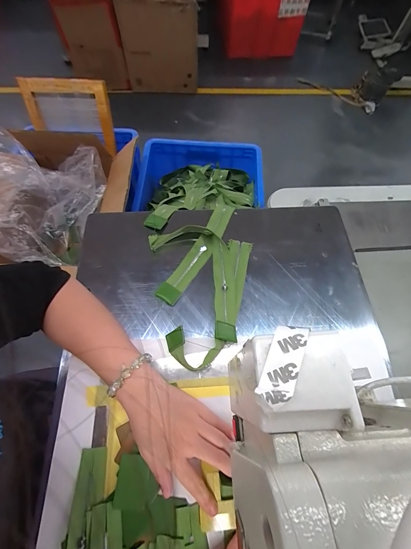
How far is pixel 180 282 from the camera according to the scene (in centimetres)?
40.2

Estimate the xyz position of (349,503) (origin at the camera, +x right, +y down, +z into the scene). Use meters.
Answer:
(0.055, 0.087, 0.096)

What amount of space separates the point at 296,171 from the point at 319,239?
65.07 inches

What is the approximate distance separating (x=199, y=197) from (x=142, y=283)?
0.809 feet

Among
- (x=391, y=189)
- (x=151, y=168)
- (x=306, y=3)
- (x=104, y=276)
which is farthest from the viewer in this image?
(x=306, y=3)

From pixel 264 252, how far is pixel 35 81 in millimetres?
869

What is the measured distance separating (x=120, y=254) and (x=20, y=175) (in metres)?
0.519

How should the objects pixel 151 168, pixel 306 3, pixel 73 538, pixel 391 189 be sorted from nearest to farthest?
pixel 73 538 < pixel 391 189 < pixel 151 168 < pixel 306 3

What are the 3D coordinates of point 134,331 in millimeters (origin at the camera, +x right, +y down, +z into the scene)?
(-105, 84, 374)

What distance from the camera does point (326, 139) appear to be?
186.3cm

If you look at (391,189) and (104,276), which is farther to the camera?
(391,189)

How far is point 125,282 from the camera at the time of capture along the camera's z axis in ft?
1.323

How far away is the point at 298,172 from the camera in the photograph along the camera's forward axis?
73.51 inches

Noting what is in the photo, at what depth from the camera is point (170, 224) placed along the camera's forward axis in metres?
0.453

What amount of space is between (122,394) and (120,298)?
0.148m

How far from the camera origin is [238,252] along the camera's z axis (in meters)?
0.425

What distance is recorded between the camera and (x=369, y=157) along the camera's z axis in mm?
1869

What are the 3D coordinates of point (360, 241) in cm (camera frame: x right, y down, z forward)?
(28.3, -6.0, 46.1)

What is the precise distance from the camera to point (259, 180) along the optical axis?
0.753m

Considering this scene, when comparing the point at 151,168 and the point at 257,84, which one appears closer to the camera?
the point at 151,168

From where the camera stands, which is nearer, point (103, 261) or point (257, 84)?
point (103, 261)

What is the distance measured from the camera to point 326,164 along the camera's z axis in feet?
6.148

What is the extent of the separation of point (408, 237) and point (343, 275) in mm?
167
